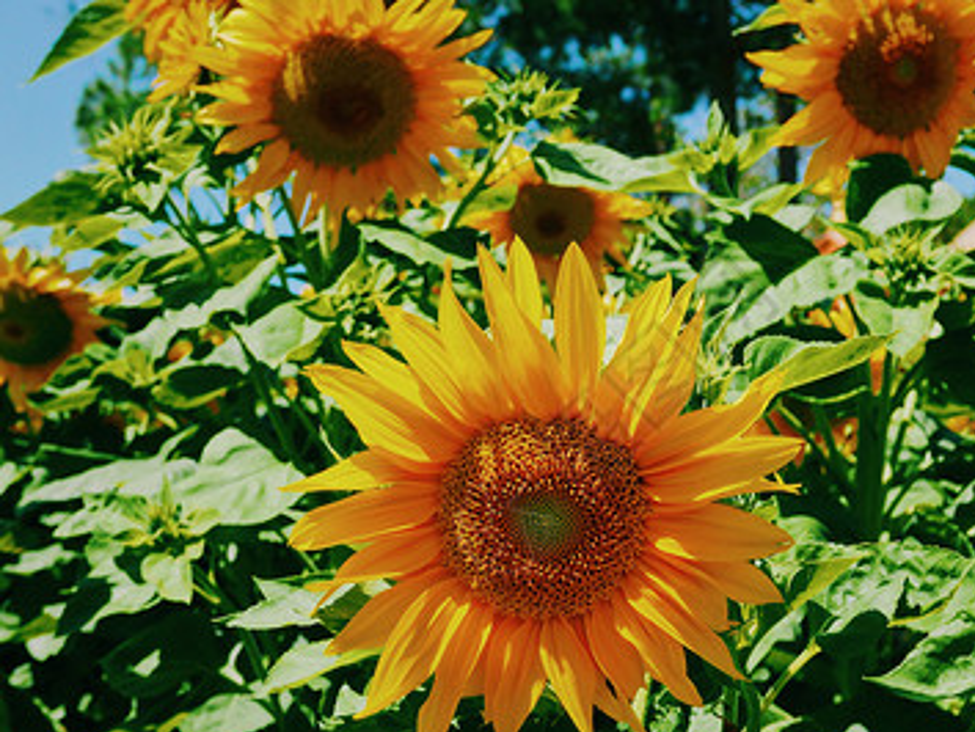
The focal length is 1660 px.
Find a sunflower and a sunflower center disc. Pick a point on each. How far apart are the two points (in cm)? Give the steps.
Sunflower: pixel (541, 504), depth ≈ 67.4 cm
Sunflower center disc: pixel (543, 515), depth ≈ 67.6 cm
Offset across the image ≈ 0.5 cm
Depth offset = 67.6 - 67.4 = 0.2 cm
Distance = sqrt(offset across the image^2 + depth offset^2) = sqrt(0.5^2 + 0.2^2) = 0.5 cm
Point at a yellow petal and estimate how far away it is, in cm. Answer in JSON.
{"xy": [579, 326], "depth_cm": 63.2}
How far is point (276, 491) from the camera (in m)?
0.852
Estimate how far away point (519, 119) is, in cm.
100.5
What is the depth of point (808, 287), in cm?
82.8
